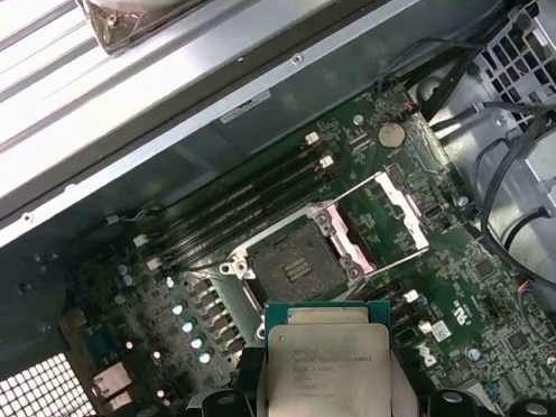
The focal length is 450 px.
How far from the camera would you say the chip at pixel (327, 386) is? Approximately 15.4 centimeters.
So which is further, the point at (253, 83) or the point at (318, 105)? The point at (318, 105).
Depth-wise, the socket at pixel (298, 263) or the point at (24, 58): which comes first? The socket at pixel (298, 263).
